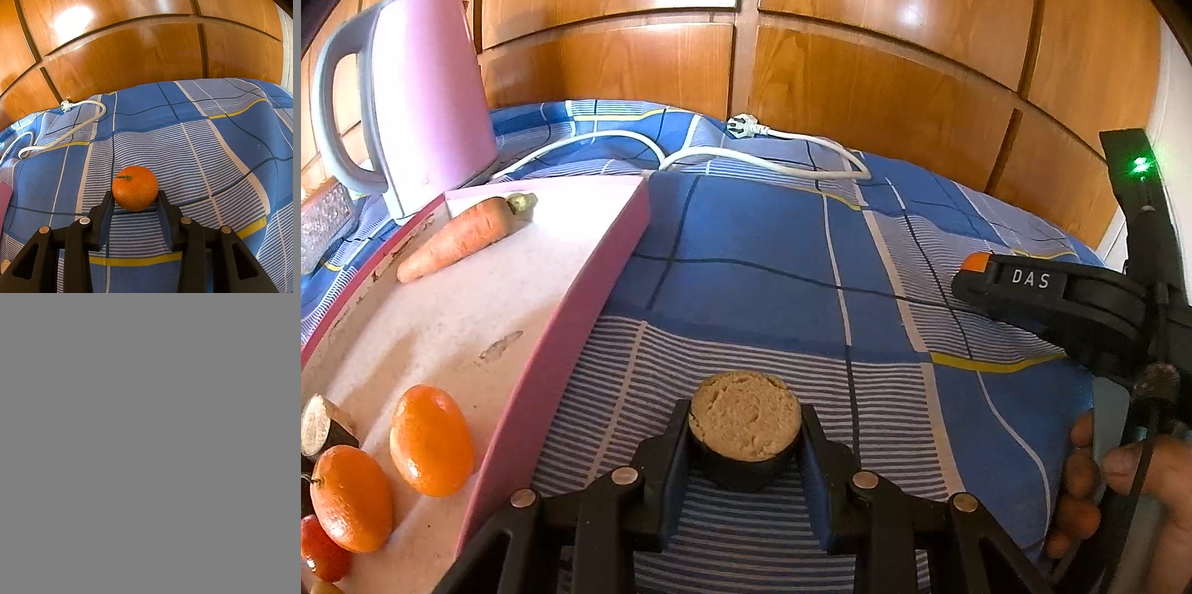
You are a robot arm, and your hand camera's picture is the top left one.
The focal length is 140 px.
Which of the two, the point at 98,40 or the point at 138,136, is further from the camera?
the point at 98,40

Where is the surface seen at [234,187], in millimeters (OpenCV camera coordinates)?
(86, 37, 110)

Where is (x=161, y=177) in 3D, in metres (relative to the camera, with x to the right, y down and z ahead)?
(0.016, 0.031, 0.135)

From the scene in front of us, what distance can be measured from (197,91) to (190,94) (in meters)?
0.02

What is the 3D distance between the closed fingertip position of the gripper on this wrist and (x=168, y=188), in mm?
31

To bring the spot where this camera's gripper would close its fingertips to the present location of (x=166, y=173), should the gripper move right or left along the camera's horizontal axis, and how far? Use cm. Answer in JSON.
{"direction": "right", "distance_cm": 3.0}

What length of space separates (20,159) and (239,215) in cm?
35.2

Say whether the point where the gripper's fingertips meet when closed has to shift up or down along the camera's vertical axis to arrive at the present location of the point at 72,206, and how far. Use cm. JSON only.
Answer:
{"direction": "down", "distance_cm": 1.9}

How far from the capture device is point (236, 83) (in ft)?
0.83

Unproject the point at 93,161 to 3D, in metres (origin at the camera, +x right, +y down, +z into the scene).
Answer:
(-0.068, 0.018, 0.168)

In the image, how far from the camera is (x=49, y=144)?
0.17 metres

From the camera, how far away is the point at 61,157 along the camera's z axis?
181 millimetres

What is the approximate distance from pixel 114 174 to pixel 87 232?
0.292 ft

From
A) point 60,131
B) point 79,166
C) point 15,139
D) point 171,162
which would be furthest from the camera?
point 15,139

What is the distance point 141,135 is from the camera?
18.3 centimetres

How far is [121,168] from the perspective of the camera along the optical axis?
6.01 inches

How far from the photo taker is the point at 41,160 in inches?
7.12

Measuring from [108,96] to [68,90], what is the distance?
0.12 m

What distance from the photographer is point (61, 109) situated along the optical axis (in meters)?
0.31

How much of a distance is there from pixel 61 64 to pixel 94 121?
19.4 cm

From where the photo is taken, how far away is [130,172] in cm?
11.2

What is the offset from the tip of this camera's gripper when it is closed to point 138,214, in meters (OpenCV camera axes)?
(0.004, 0.014, -0.013)

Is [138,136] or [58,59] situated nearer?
[138,136]

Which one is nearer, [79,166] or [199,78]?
[79,166]

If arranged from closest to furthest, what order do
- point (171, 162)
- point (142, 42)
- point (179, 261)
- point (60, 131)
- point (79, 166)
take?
point (179, 261)
point (171, 162)
point (79, 166)
point (60, 131)
point (142, 42)

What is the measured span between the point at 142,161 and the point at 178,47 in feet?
0.93

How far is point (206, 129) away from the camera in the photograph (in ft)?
0.56
